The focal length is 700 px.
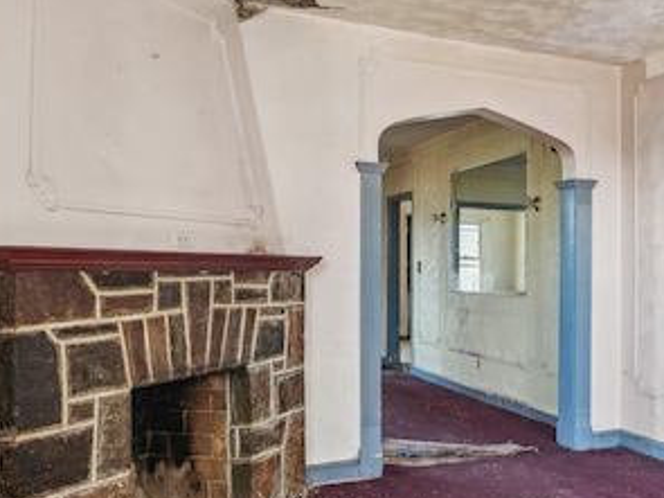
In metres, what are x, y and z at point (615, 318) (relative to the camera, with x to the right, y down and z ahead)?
(1.92, 0.47, 4.48)

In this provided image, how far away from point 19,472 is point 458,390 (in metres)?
4.92

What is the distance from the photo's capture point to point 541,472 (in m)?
3.97

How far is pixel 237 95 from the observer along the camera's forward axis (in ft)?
12.0

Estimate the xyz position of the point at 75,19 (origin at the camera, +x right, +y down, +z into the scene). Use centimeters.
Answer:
(-90, -83, 290)

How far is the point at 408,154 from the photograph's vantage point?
313 inches

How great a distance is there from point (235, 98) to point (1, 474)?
1962 mm

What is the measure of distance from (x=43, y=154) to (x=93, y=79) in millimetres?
375

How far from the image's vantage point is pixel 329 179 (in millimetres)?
4016

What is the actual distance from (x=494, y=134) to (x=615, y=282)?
2.04 metres

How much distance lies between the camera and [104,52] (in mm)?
2980

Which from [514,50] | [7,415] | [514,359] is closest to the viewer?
[7,415]

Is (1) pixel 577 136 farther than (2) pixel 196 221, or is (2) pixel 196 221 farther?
(1) pixel 577 136

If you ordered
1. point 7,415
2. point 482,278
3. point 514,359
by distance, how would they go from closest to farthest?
1. point 7,415
2. point 514,359
3. point 482,278

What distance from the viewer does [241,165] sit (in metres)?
3.60

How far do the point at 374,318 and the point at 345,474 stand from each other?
0.89 meters

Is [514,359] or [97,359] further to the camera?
[514,359]

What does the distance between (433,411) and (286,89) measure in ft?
10.6

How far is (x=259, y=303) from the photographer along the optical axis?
347cm

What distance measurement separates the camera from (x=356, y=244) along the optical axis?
405cm

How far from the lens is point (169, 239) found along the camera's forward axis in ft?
10.3

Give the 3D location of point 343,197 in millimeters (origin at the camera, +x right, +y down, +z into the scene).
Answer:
(86, -284, 4034)

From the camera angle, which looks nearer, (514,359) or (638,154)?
(638,154)
